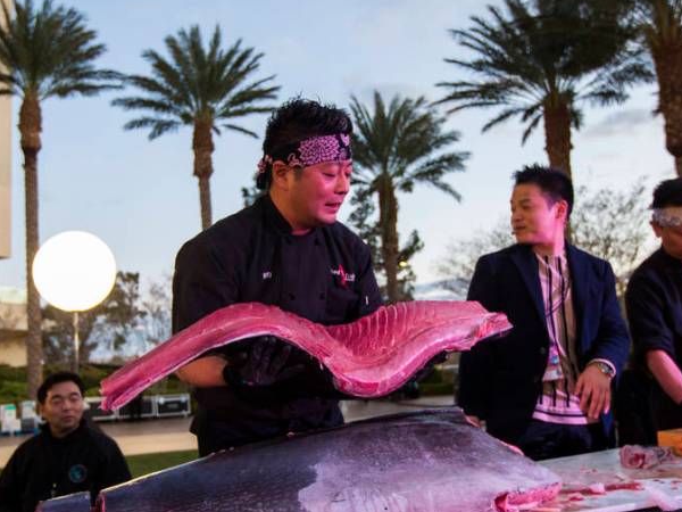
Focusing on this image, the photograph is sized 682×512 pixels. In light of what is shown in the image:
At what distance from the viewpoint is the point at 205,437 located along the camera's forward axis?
243 centimetres

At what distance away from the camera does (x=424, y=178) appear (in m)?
29.6

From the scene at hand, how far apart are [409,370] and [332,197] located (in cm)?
66

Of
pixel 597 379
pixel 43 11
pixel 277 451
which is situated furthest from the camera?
pixel 43 11

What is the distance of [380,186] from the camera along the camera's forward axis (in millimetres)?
29591

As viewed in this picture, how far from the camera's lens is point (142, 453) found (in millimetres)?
14425

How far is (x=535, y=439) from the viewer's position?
309cm

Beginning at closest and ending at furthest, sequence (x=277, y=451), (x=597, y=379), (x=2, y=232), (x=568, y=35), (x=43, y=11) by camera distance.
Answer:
1. (x=277, y=451)
2. (x=597, y=379)
3. (x=568, y=35)
4. (x=43, y=11)
5. (x=2, y=232)

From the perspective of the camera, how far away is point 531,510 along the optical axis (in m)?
1.88

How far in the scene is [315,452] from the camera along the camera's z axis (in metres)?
1.85

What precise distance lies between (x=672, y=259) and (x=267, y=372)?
2.52 metres

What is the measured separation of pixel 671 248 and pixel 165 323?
41.6 meters

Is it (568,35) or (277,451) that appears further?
(568,35)

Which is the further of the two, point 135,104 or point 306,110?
point 135,104

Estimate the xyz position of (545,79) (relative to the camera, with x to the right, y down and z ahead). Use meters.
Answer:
(5.61, -4.85, 19.68)

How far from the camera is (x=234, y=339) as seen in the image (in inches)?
69.8

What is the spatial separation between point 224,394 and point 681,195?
238cm

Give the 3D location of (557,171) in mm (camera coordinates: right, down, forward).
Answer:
(1037, -405, 3421)

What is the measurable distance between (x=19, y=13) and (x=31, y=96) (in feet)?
8.97

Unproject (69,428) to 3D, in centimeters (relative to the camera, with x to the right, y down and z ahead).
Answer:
(-184, 117, 495)

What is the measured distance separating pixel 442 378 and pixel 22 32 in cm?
2140

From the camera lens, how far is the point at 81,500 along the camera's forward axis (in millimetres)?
1754

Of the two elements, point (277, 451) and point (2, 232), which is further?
point (2, 232)
